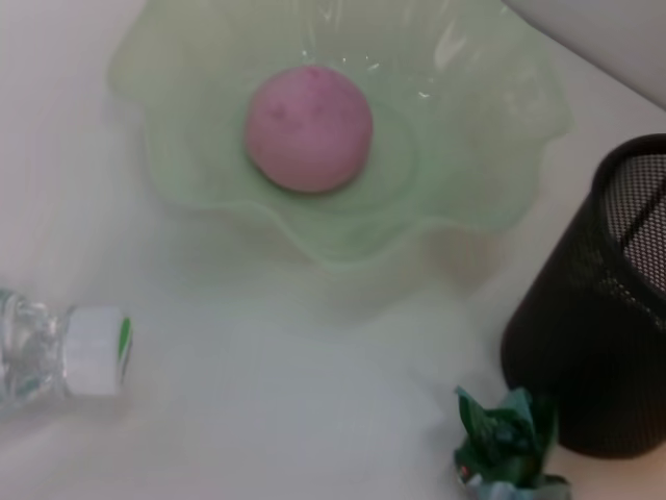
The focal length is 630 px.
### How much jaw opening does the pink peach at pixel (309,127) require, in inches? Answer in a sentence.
Side to side, the width of the pink peach at pixel (309,127) is about 2.6 inches.

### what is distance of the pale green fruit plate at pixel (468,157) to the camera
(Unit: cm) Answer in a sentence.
The pale green fruit plate at pixel (468,157) lies at roughly 34.4 centimetres from the camera.

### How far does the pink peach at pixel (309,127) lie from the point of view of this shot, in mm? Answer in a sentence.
From the lens, the pink peach at pixel (309,127) is about 304 millimetres away.

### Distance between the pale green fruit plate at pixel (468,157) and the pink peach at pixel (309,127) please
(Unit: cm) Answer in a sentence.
The distance from the pale green fruit plate at pixel (468,157) to the pink peach at pixel (309,127) is 9.4 centimetres.

